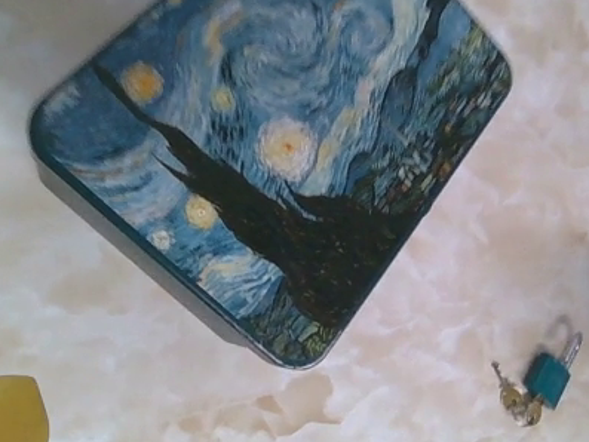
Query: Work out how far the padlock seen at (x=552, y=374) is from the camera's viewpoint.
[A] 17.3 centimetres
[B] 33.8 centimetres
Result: B
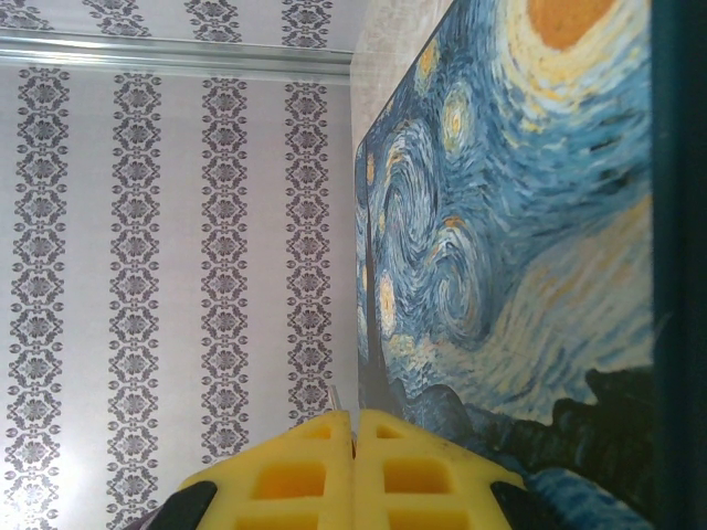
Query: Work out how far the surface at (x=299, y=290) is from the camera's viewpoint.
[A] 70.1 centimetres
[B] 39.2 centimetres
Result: A
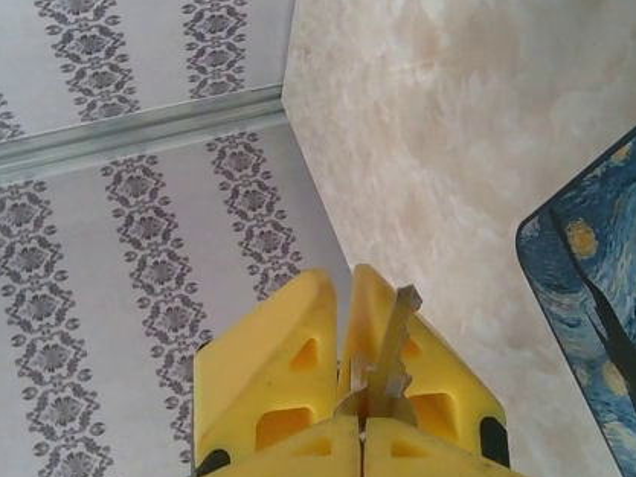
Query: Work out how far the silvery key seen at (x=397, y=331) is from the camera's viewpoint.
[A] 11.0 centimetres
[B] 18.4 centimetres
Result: A
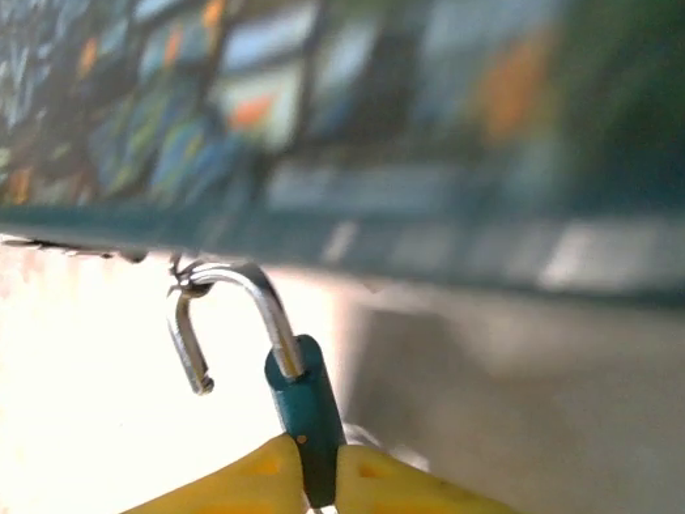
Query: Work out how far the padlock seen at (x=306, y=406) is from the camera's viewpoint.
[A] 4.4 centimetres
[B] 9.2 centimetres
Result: B
